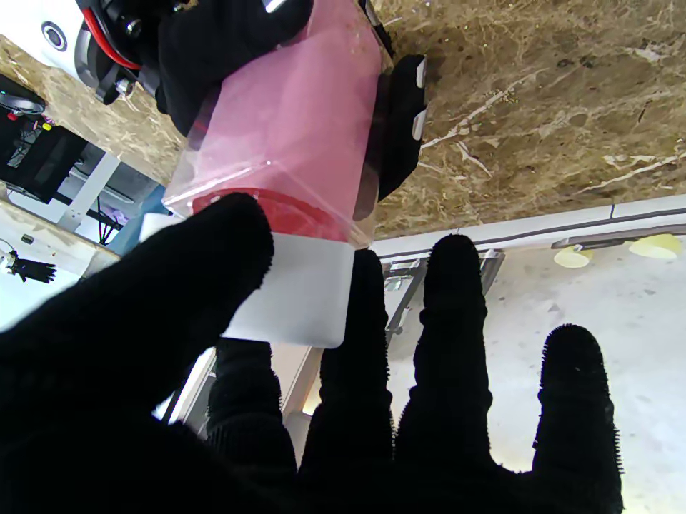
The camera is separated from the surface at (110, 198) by 265.0 centimetres.
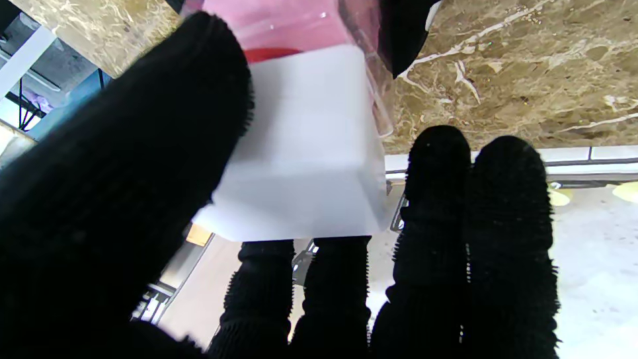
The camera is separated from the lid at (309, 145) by 8.8 centimetres.
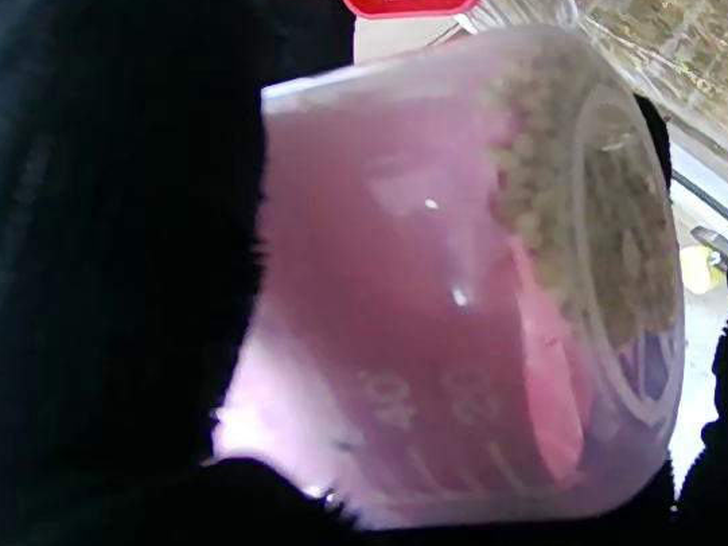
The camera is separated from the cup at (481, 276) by 8.0 centimetres.
